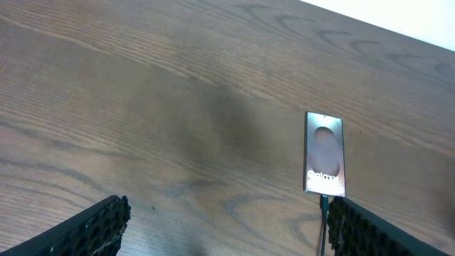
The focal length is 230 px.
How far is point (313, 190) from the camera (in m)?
0.41
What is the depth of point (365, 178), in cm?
43.6
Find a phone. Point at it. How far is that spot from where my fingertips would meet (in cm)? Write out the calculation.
Where the fingertips would meet: at (227, 210), depth ≈ 9.5 cm
Phone: at (324, 176), depth ≈ 42.0 cm
Ahead = object depth - fingertip depth = 42.0 - 9.5 = 32.5 cm
Right of the fingertips ≈ 17.4 cm
Down from the fingertips ≈ 5.5 cm
Total distance = √(ahead² + right² + down²) = √(32.5² + 17.4² + 5.5²) = 37.3 cm
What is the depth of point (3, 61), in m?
0.41
